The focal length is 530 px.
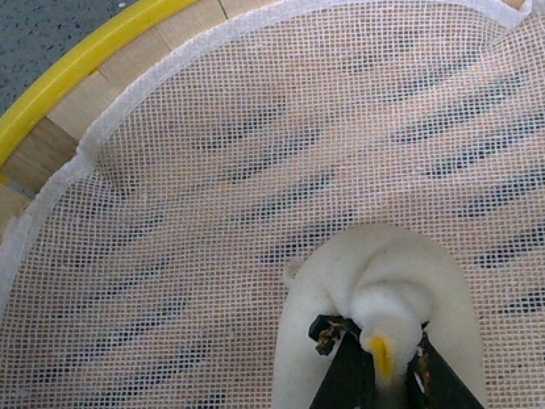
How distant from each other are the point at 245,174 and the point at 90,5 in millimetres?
135

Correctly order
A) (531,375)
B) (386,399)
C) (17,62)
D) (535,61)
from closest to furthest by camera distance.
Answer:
(386,399) < (531,375) < (535,61) < (17,62)

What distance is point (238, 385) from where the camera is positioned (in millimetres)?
127

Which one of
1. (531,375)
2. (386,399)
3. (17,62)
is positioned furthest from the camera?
(17,62)

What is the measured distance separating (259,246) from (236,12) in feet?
0.199

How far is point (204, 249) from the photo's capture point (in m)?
0.143

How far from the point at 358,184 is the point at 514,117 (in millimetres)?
45

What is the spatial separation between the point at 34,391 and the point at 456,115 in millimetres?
129

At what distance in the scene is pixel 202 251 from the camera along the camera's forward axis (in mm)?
143

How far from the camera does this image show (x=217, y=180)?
149 mm

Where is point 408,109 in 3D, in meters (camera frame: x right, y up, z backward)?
(0.037, 0.026, -0.143)

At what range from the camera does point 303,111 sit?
0.150m

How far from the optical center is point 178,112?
15.1cm

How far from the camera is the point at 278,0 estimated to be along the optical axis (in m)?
0.140

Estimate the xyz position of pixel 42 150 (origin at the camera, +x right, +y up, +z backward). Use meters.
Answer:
(-0.056, 0.013, -0.135)

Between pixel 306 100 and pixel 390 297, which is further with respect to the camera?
pixel 306 100

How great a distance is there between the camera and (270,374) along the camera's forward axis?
12.5 centimetres

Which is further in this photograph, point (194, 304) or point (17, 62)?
point (17, 62)

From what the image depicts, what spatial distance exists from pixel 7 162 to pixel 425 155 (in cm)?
10.2

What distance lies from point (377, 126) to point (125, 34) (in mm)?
67

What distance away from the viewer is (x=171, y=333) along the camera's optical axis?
5.37 inches

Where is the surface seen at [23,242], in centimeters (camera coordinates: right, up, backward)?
(-6.2, -1.0, -13.7)

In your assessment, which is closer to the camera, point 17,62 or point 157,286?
point 157,286
